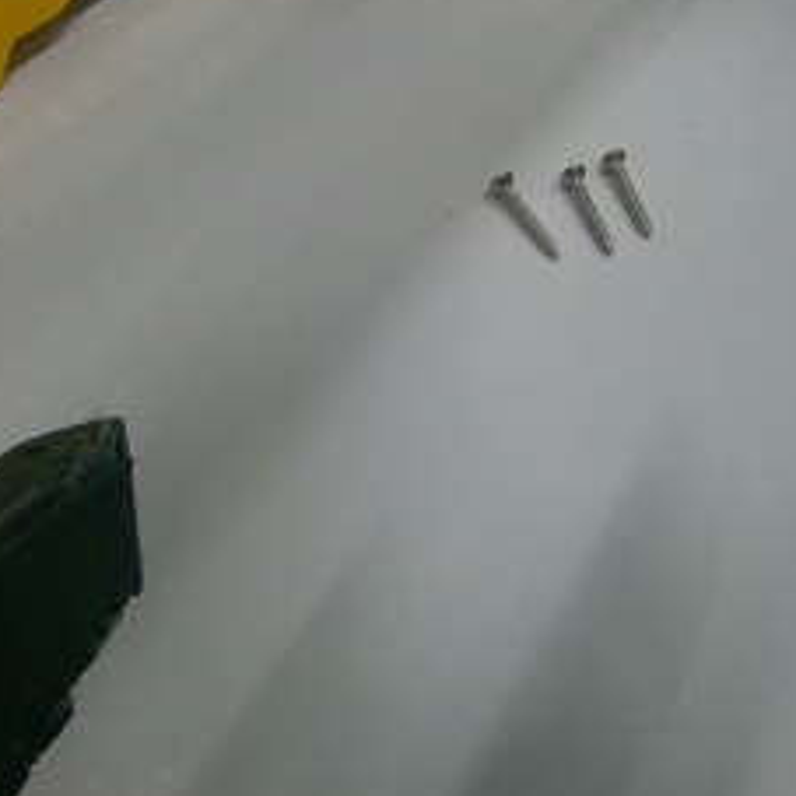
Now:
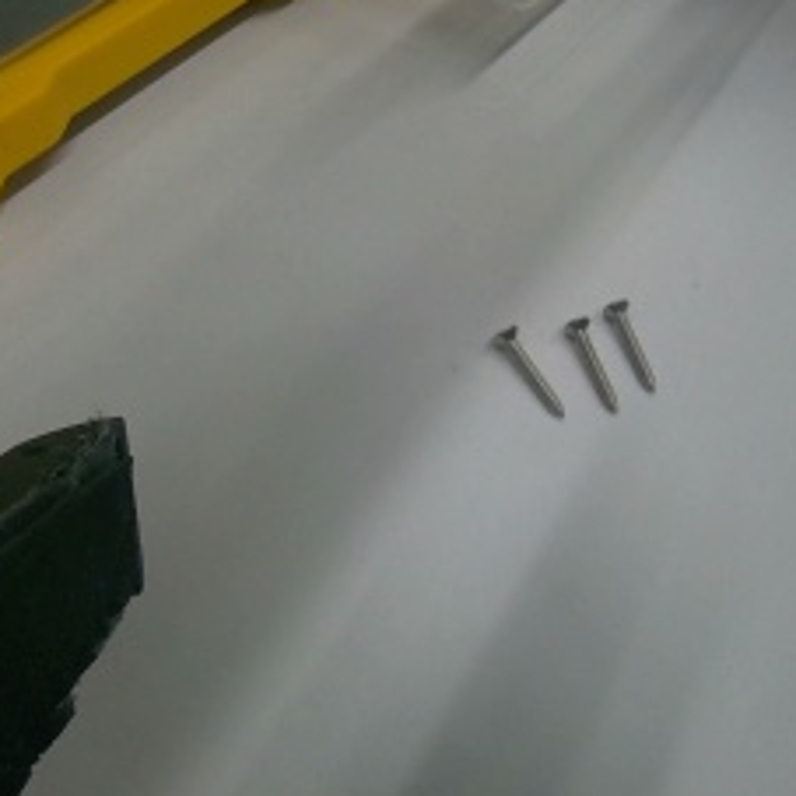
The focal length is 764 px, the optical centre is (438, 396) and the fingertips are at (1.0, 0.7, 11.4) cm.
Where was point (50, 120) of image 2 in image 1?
out of view
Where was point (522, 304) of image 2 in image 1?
[518, 157]
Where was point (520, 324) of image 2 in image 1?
[516, 171]
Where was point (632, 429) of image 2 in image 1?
[629, 273]
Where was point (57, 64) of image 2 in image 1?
out of view
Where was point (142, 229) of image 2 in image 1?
[148, 92]
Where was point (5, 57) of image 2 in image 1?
out of view
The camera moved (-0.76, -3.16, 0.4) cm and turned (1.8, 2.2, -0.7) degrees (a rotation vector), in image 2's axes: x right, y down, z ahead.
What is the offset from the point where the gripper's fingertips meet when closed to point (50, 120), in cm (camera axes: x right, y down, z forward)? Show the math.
In image 1: out of view, so can't triangulate
Depth ≈ 18.9 cm
Right of the camera = (x − centre x) × depth / focal length = (50 − 438) × 18.9 / 764 = -9.6 cm
Down from the camera = (y − centre y) × depth / focal length = (120 − 396) × 18.9 / 764 = -6.8 cm
From the fingertips = (right, down, depth) − fingertips = (-9.6, -6.8, 18.9) − (1.0, 0.7, 11.4) = (-10.6, -7.5, 7.5) cm
Between the fingers? no
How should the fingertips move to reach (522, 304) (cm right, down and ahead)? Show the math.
In image 1: (518, 157)
Lens distortion: small
With the camera's turn undone = (518, 157) rotated by (-1.8, -2.2, 0.7) degrees = (491, 185)
Shift in y = 185 − 304 = -119 px
Pixels from centre = 185 − 396 = -211 px
Depth = (focal length × move down − pixels from centre × move ahead) / shift = (764 × (-3.16) − (-211) × 0.4) / (-119) = (-2414.24 − (-84.4)) / (-119) = -2329.84 / (-119) = 19.6 cm
Right of the camera = (x − centre x) × depth / focal length = (522 − 438) × 19.6 / 764 = 2.2 cm
Down from the camera = (y − centre y) × depth / focal length = (304 − 396) × 19.6 / 764 = -2.4 cm
From the fingertips = (right, down, depth) − fingertips = (2.2, -2.4, 19.6) − (1.0, 0.7, 11.4) = (1.2, -3.1, 8.2) cm
Between the fingers? no
